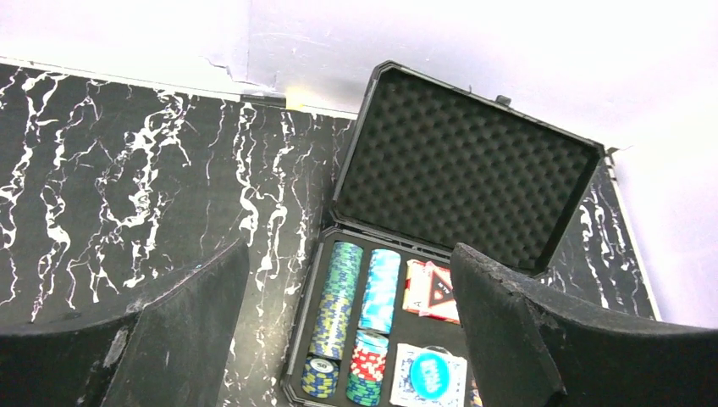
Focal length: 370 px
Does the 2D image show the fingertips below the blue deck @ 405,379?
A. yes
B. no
B
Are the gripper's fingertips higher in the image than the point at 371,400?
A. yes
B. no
A
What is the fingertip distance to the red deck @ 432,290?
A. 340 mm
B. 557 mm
A
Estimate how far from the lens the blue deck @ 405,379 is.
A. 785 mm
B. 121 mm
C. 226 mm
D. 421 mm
D
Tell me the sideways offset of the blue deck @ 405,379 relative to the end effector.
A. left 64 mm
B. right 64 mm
B
